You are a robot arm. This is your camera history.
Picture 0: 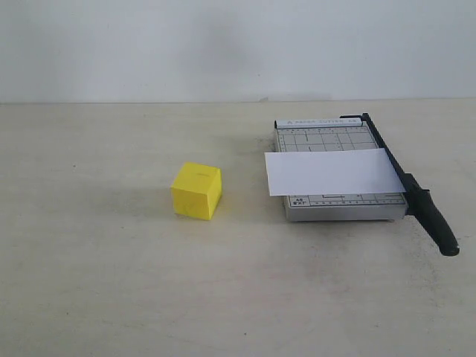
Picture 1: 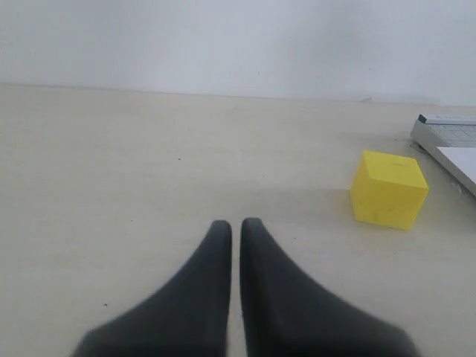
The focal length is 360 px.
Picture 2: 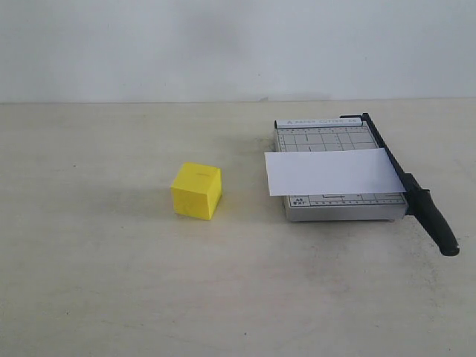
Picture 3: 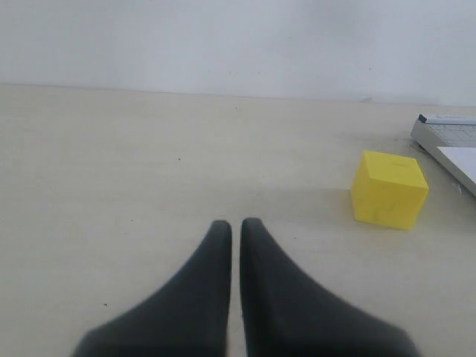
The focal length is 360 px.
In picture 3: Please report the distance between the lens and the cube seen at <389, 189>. 15.3 inches
